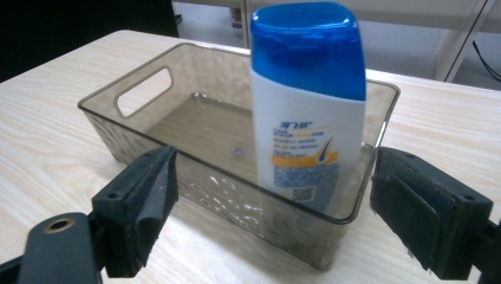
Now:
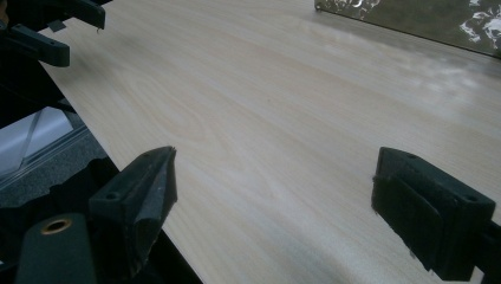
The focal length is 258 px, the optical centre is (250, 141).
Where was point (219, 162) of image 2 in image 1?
out of view
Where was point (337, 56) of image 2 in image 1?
hidden
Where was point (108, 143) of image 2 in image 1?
out of view
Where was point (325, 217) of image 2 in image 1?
out of view
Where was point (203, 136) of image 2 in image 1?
out of view
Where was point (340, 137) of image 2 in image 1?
out of view
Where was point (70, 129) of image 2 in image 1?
out of view
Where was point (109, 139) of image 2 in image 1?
out of view
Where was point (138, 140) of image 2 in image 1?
out of view
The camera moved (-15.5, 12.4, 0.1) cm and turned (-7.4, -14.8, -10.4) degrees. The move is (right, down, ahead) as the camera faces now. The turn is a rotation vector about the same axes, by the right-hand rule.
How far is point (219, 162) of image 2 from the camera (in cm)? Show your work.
In image 1: out of view, so can't triangulate
Depth ≈ 19.0 cm
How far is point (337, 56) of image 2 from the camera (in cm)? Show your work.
In image 1: hidden, so can't triangulate
Depth ≈ 25.5 cm
